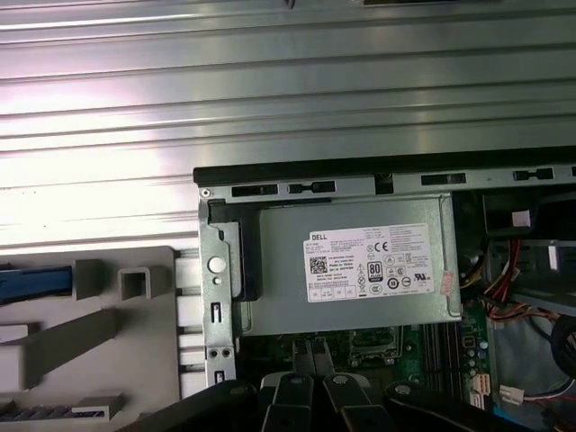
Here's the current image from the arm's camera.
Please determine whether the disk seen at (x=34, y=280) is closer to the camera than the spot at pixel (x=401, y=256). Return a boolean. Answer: false
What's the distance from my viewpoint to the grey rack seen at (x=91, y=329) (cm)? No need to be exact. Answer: The grey rack seen at (x=91, y=329) sits about 32 centimeters away.
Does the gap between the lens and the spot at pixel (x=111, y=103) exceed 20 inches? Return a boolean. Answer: false
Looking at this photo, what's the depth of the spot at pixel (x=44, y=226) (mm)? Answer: I'd estimate 375 millimeters.
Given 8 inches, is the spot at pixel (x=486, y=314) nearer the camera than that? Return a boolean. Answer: false
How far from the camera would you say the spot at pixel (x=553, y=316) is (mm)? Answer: Roughly 331 millimeters.
